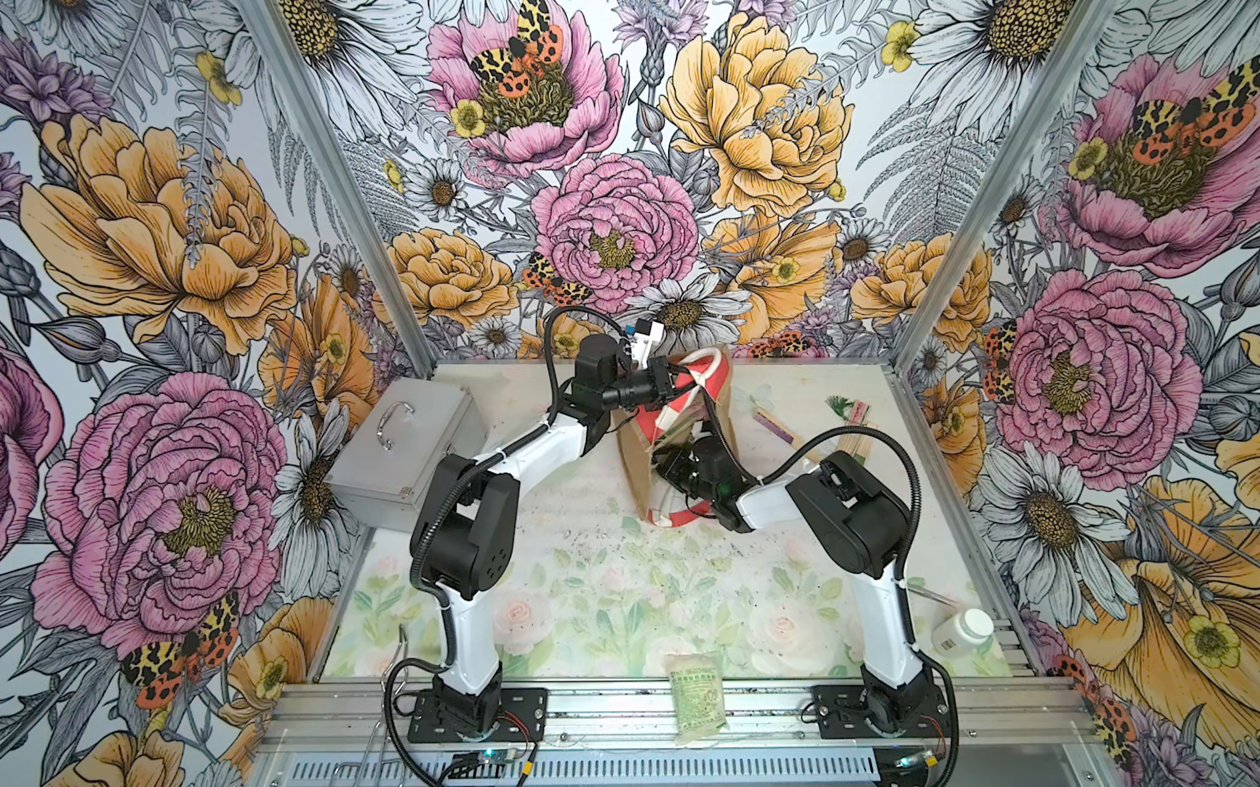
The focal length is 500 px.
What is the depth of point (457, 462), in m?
0.546
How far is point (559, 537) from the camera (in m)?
0.946
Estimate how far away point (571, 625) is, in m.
0.838
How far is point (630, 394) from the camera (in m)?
0.776
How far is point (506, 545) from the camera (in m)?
0.547
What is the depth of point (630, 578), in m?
0.892
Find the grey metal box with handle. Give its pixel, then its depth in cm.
(423, 419), 92.5 cm
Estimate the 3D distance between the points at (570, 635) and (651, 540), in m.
0.216
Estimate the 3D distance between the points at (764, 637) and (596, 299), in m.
0.765
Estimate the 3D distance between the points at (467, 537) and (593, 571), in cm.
42.9
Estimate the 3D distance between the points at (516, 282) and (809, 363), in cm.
74.3
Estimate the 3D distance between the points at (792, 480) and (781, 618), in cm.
35.2
